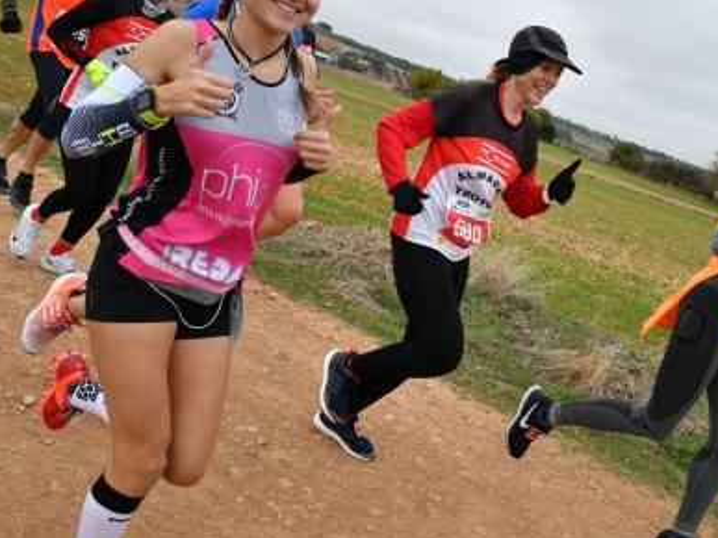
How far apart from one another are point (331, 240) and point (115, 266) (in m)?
6.23

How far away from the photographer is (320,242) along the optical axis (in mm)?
8781

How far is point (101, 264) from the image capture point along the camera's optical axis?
2.71 metres

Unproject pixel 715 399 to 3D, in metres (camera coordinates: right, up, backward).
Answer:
(1.97, -0.73, -4.15)

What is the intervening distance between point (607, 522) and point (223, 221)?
10.8 feet

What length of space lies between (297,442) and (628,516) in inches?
84.2

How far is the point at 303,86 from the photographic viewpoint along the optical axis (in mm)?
2799

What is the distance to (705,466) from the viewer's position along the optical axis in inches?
165

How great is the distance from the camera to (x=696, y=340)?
13.0 feet

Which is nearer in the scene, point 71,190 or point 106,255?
point 106,255

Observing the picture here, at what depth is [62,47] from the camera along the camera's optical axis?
565 centimetres

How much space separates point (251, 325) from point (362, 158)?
20.2m

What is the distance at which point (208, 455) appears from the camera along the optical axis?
9.11 feet

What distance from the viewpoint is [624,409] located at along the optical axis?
4435 millimetres

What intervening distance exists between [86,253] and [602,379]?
4595 millimetres

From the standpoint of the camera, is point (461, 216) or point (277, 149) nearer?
point (277, 149)

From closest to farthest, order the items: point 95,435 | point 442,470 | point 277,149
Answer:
point 277,149 → point 95,435 → point 442,470

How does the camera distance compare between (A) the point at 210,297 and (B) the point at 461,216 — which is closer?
(A) the point at 210,297

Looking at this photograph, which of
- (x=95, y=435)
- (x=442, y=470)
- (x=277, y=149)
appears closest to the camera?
(x=277, y=149)

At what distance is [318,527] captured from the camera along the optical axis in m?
3.82

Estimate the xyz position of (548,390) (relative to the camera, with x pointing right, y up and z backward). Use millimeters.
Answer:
(1660, -1068, -6722)

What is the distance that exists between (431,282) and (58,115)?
3596mm

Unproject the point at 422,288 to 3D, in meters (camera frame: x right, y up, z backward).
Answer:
(0.35, -0.11, -4.23)
